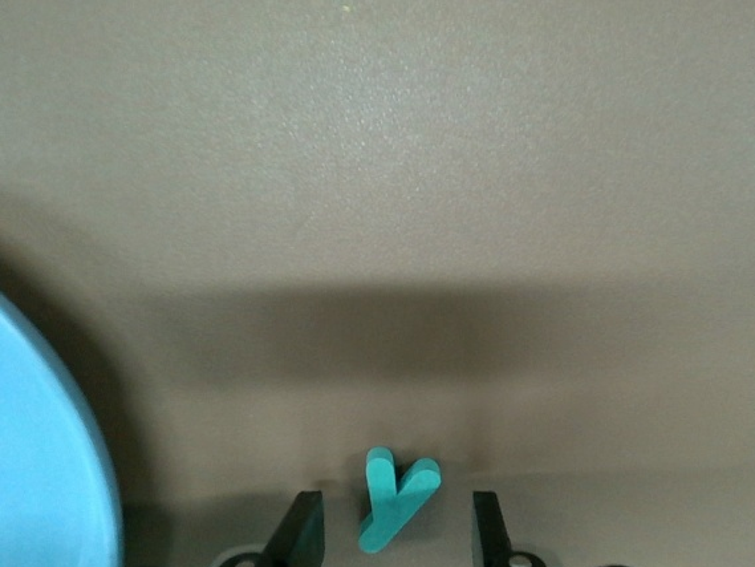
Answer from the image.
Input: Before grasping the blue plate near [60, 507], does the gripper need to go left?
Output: Yes.
